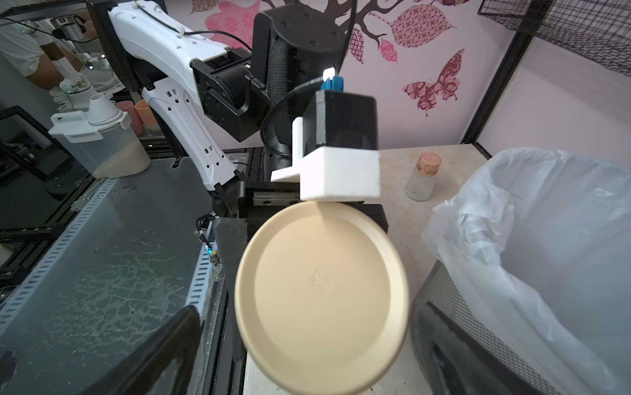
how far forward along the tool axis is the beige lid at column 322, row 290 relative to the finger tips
0.8 centimetres
